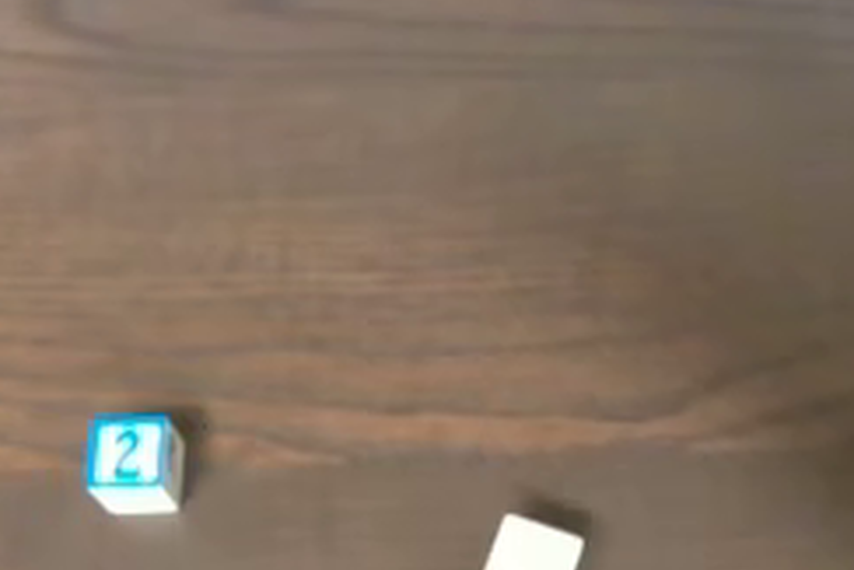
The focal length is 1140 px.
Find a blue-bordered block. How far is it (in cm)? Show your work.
Pixel: (134, 459)
Edge pixels: (85, 463), (183, 463)
Span in pixels = 183 - 85 = 98 px
True span ≈ 3.7 cm
Depth = focal length * true span / span in pixels = 1140 * 3.7 / 98 = 43.0 cm
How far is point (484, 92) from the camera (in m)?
0.536
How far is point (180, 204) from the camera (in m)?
0.514
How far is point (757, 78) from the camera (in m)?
0.538
